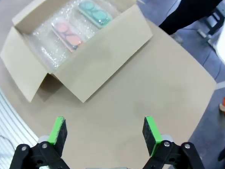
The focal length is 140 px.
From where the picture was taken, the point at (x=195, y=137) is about 1263 mm away.
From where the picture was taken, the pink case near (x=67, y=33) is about 455 mm away.
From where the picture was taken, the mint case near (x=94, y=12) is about 450 mm away.
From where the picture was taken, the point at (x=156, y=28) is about 497 mm away.
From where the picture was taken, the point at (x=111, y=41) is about 392 mm away.
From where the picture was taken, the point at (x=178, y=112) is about 435 mm away.
